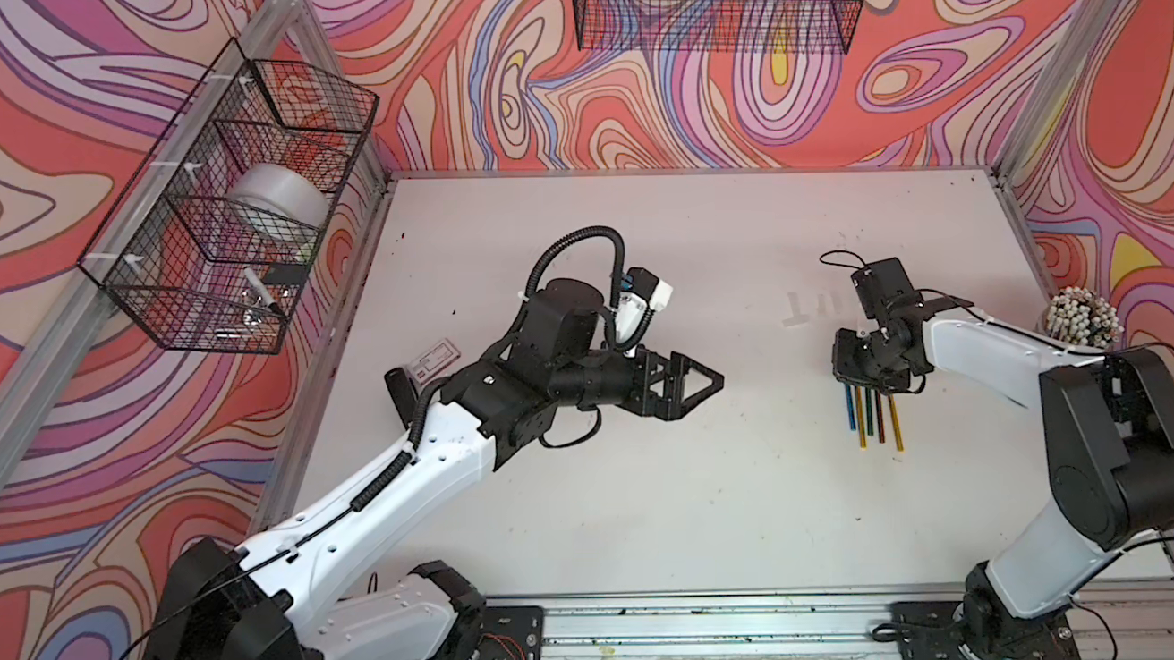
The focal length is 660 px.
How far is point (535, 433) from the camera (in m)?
0.581
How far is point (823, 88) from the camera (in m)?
1.137
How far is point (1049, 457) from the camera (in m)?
0.514
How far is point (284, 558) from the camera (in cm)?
42.4
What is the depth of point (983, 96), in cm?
114.8
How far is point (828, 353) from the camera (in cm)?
98.7
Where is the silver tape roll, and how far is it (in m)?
(288, 206), 0.739 m
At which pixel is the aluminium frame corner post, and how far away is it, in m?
(378, 167), 1.223 m
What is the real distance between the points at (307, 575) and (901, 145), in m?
1.129
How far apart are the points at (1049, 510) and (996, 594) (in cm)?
15.8
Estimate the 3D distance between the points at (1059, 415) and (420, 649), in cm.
59.2
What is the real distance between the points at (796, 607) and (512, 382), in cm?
47.5
